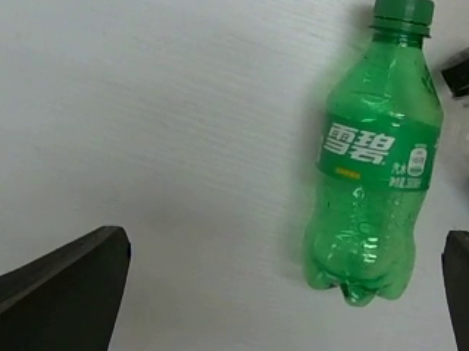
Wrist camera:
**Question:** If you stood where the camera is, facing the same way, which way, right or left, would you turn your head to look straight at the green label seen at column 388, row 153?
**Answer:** Right.

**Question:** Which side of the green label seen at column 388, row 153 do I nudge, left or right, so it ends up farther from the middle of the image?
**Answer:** Left.

